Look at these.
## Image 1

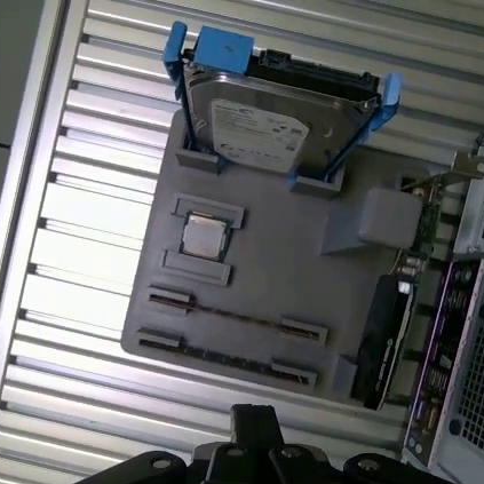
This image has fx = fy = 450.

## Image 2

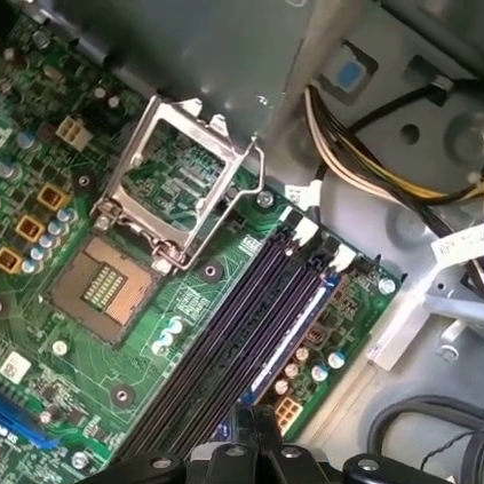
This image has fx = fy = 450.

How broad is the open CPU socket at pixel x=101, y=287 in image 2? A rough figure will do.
It measures about 4 centimetres.
